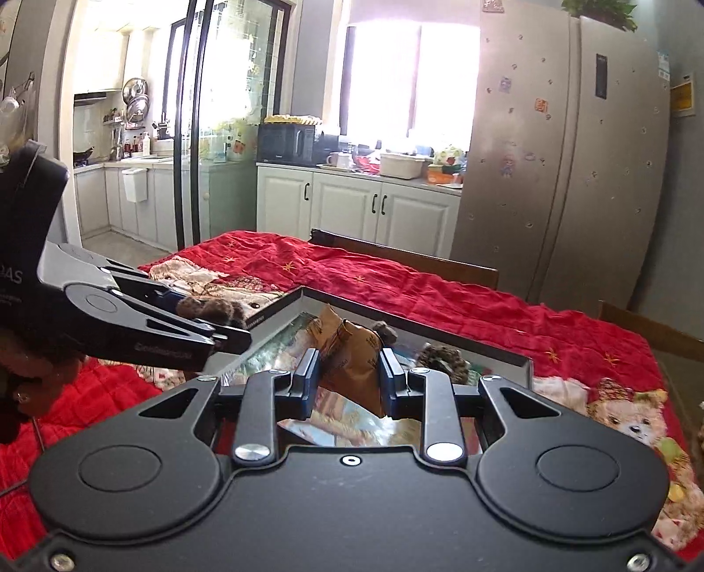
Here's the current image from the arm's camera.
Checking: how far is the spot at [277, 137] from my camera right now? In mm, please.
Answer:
2001
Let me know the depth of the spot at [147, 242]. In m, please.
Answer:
2.68
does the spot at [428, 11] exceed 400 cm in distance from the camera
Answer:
no
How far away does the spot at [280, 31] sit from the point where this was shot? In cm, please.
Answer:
194
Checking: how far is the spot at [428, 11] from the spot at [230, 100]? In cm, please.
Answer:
153
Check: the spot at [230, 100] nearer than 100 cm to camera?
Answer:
no
